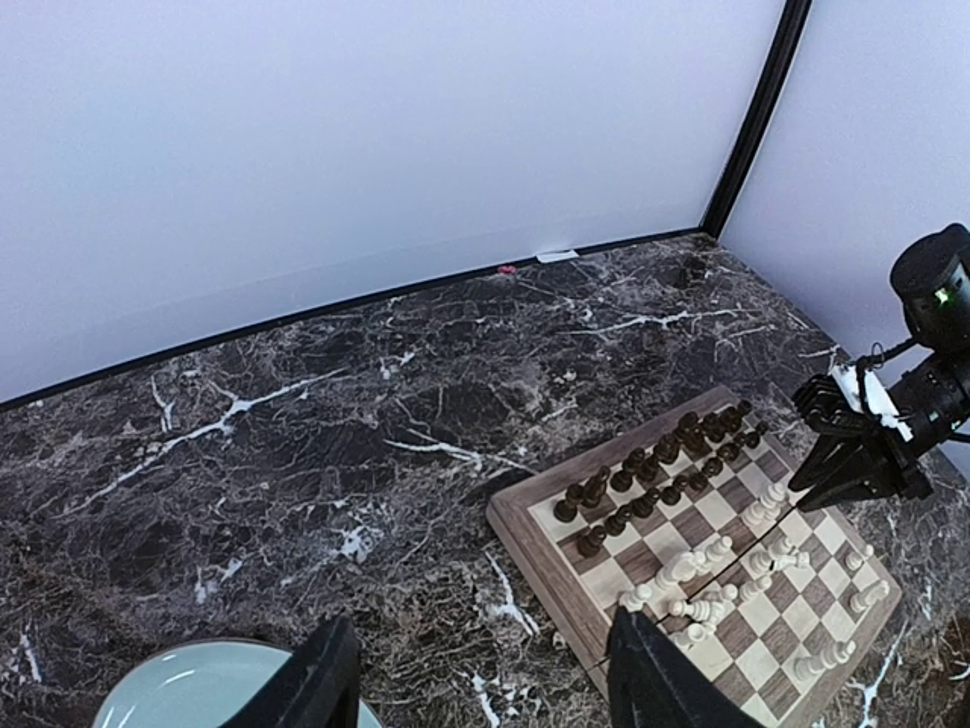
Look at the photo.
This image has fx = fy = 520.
- left-right and up-down from the gripper's centerline to the chessboard near (x=804, y=613): Right 25.8 cm, down 22.0 cm.
- left-right and up-down from the gripper's centerline to the white pawn near (x=837, y=652): Right 24.9 cm, down 19.9 cm.
- fingertips to the white pawn near (x=837, y=652) along approach axis: 9.6 cm.
